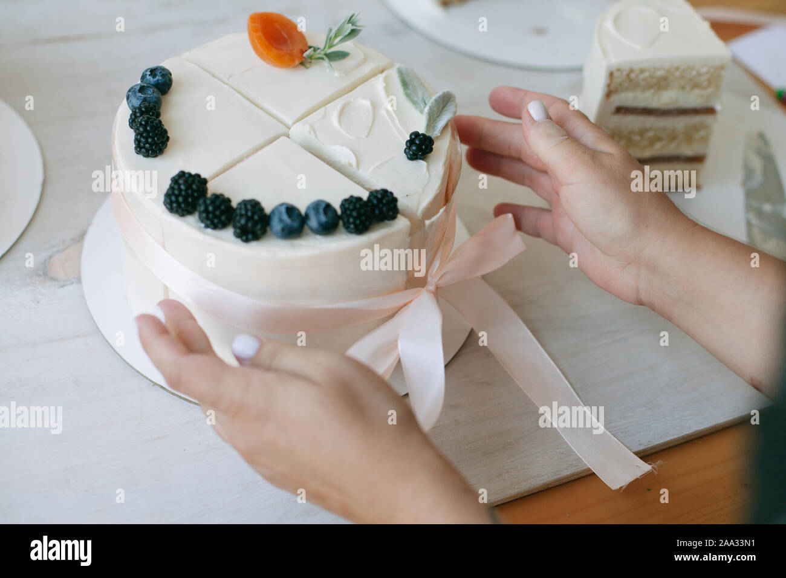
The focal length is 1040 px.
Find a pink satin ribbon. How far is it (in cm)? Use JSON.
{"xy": [411, 328], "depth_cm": 52.1}
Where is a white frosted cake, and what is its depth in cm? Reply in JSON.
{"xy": [280, 167], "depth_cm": 51.2}
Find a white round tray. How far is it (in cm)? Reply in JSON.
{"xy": [126, 324], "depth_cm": 57.0}
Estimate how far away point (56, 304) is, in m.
0.581
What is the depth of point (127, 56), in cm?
73.0
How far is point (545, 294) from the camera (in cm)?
62.0
